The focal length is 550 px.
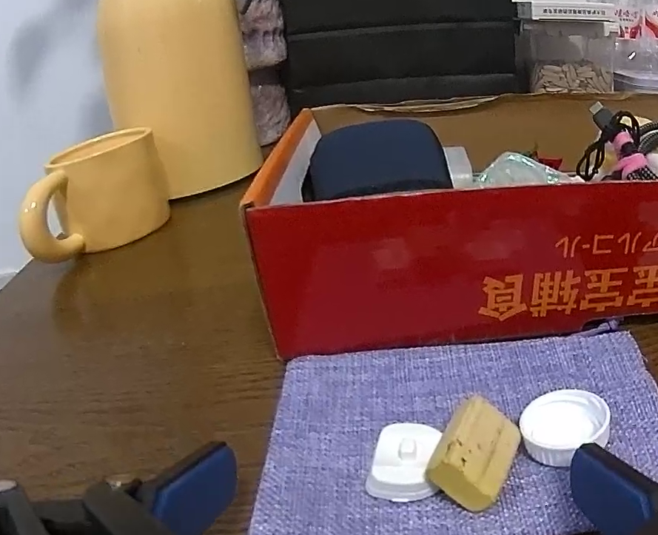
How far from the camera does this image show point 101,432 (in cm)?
21.3

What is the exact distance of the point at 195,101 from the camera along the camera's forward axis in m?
0.460

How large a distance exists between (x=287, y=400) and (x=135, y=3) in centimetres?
38.6

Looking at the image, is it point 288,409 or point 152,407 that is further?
point 152,407

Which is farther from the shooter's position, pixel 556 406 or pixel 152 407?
pixel 152 407

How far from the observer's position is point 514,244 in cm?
19.8

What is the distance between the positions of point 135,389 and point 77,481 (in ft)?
0.187

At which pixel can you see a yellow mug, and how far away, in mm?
(98, 195), 387 mm

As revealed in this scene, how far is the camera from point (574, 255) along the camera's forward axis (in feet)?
0.652

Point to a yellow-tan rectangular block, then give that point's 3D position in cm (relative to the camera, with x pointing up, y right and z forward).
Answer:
(475, 451), at (-5.3, 4.2, 14.9)

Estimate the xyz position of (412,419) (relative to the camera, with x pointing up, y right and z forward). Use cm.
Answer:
(-5.3, 2.9, 18.7)

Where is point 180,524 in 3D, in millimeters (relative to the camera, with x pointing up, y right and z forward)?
(-56, -34, 110)

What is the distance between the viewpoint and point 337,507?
0.514 feet

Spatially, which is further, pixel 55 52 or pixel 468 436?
pixel 55 52

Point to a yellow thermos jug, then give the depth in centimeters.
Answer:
[168,44], 43.5 centimeters

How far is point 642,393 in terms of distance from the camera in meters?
0.170

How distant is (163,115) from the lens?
45.5 centimetres

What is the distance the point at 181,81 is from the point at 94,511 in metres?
0.431

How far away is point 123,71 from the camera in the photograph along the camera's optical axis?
44.5 centimetres

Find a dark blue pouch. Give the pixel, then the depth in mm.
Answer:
(379, 158), 280 mm

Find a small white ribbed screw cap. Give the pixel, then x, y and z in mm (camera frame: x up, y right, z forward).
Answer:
[564,425], at (-50, 74, 158)

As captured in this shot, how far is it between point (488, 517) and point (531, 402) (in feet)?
0.172

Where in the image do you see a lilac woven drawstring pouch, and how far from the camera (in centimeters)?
(464, 377), 20.0 centimeters
